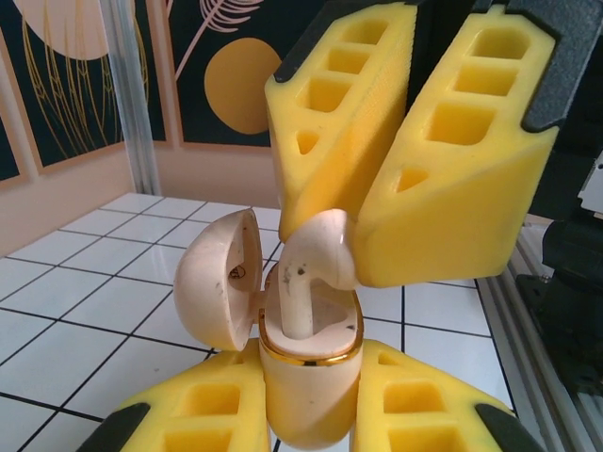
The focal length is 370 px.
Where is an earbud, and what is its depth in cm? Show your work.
Position in the image: (316, 265)
Opposite edges: (278, 278), (355, 270)
Apparent size = √((355 - 278)² + (278 - 270)²) = 77 px
True size ≈ 1.5 cm
Depth = focal length × true size / apparent size = 370 × 1.5 / 77 = 7.2 cm
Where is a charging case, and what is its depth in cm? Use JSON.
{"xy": [311, 381], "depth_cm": 6.8}
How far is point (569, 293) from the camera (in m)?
0.399
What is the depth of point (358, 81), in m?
0.081
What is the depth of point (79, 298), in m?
0.480
